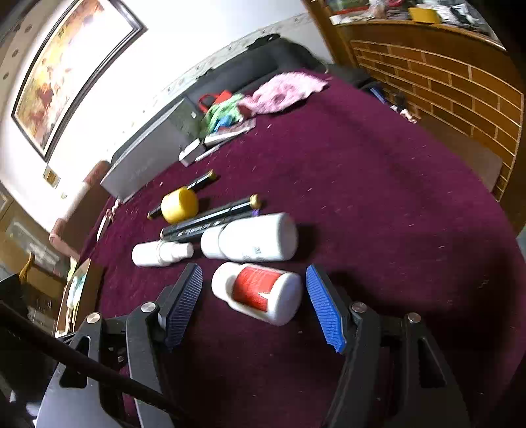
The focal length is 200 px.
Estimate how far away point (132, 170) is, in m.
0.421
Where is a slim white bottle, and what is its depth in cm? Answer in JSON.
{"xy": [161, 254], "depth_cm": 20.4}
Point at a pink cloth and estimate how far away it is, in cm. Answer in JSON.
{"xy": [283, 91], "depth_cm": 29.9}
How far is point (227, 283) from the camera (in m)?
0.126
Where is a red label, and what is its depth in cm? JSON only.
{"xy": [252, 282], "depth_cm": 11.5}
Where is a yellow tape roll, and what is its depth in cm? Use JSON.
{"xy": [180, 204], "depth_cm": 22.9}
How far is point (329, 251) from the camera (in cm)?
13.5
